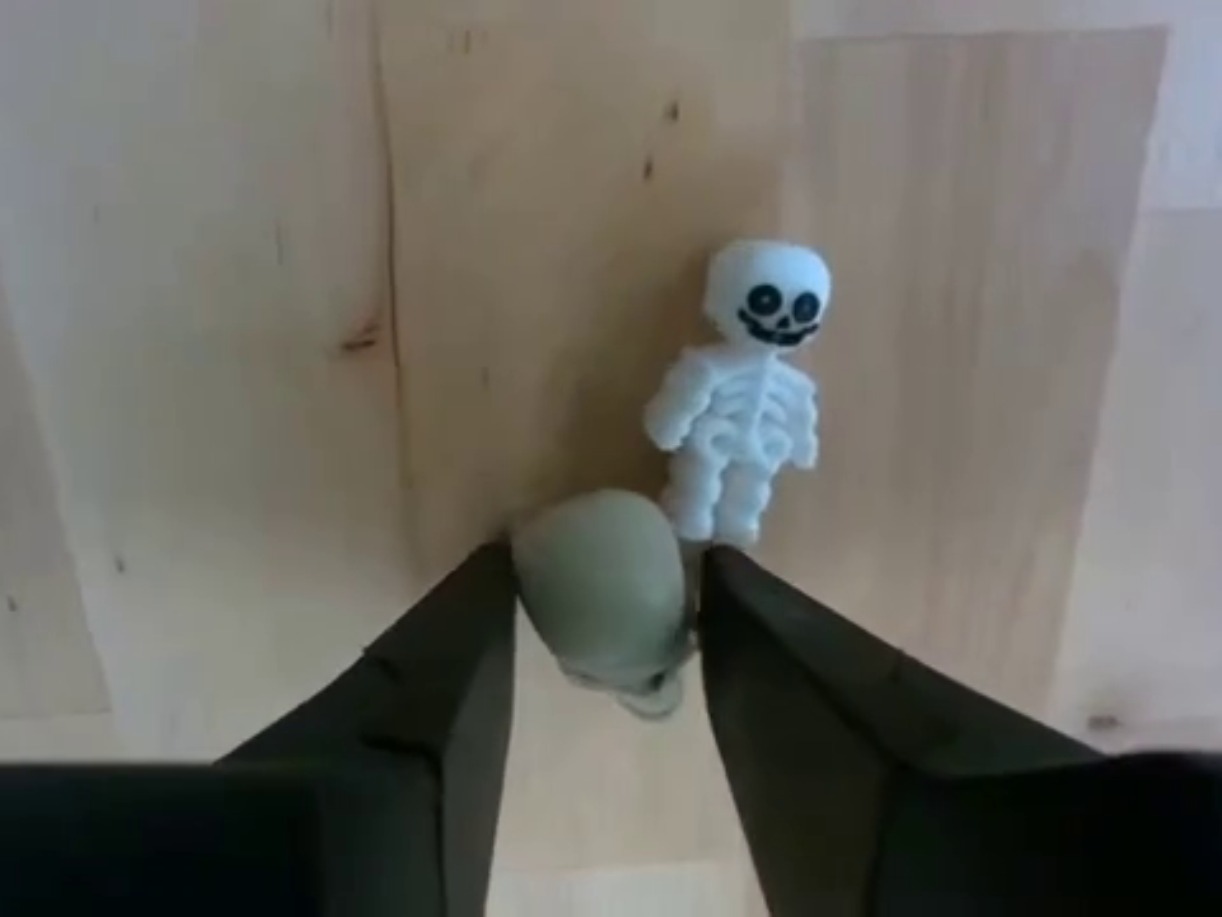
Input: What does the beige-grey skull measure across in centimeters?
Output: 1.8 centimetres
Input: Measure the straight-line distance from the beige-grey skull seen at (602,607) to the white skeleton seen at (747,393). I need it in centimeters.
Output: 2.9 centimetres
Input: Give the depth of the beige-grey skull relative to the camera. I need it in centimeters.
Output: 9.3 centimetres
